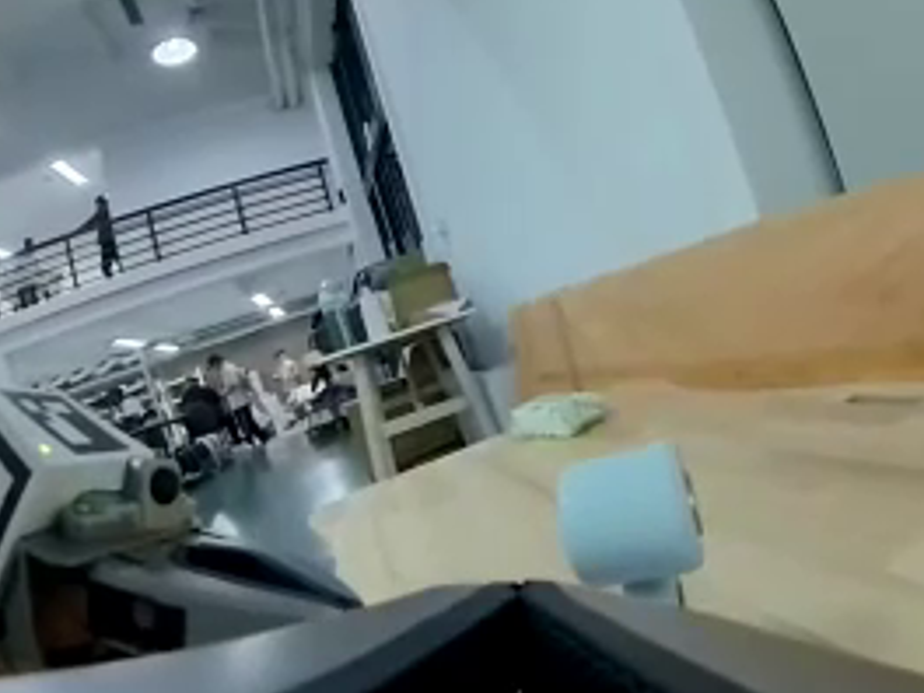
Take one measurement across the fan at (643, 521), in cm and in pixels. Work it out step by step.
True size ≈ 6.0 cm
Edges: (558, 521), (701, 521)
Size in pixels = 701 - 558 = 143 px
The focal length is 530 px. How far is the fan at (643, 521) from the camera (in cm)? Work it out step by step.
Distance = focal length * true size / size in pixels = 530 * 6.0 / 143 = 22.2 cm
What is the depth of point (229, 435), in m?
4.828
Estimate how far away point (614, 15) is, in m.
0.977
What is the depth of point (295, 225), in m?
5.817
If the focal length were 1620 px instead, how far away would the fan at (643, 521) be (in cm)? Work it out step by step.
Distance = focal length * true size / size in pixels = 1620 * 6.0 / 143 = 68.0 cm
